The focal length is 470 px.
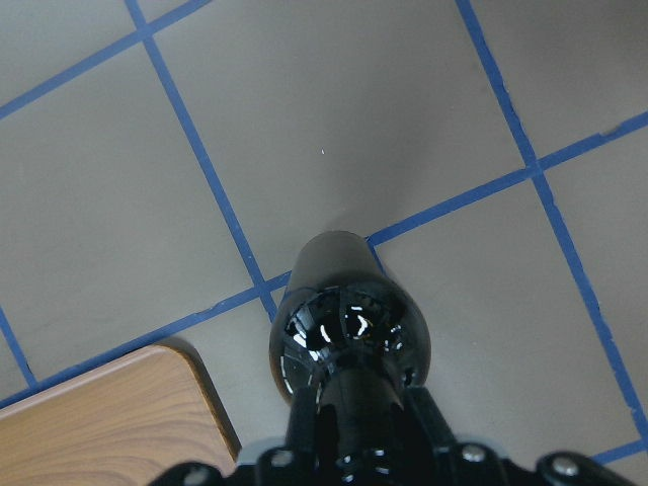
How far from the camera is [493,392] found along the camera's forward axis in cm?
38.8

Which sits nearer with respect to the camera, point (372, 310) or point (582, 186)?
point (372, 310)

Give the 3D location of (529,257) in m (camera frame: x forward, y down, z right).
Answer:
(0.376, 0.014, 0.160)

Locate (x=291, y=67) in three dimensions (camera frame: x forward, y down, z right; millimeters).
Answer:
(385, -142, -32)

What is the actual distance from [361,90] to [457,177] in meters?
0.104

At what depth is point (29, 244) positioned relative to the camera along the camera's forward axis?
427 millimetres

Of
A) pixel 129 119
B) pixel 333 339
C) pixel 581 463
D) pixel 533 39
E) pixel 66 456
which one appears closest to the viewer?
pixel 581 463

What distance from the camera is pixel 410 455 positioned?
0.118 metres

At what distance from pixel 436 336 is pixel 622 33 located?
0.901 ft

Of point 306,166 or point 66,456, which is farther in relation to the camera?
point 66,456

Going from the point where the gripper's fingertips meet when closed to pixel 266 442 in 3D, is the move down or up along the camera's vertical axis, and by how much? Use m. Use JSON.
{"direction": "down", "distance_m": 0.120}

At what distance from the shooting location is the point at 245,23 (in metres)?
0.386

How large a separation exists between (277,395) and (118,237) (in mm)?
198

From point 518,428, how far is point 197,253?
12.18 inches

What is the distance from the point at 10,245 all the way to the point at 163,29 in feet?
0.792

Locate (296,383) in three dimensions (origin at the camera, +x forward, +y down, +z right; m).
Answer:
(0.193, 0.059, -0.014)

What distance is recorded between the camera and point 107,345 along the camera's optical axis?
0.426 meters

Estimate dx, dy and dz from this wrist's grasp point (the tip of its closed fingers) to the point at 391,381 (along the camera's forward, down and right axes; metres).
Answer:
(0.002, -0.011, 0.010)

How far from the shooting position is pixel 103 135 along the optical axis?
1.342ft

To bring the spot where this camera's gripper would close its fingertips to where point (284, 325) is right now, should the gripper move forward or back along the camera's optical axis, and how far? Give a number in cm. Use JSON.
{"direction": "forward", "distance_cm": 4.2}

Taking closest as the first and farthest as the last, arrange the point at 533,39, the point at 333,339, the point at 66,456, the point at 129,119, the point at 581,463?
the point at 581,463
the point at 333,339
the point at 533,39
the point at 129,119
the point at 66,456

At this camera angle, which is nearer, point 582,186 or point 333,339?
point 333,339

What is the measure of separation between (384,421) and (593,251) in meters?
0.311

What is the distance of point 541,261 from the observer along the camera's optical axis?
0.375 metres

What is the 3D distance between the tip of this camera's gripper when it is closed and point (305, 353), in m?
0.039

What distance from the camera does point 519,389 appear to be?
1.265 feet

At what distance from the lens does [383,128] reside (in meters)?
0.380
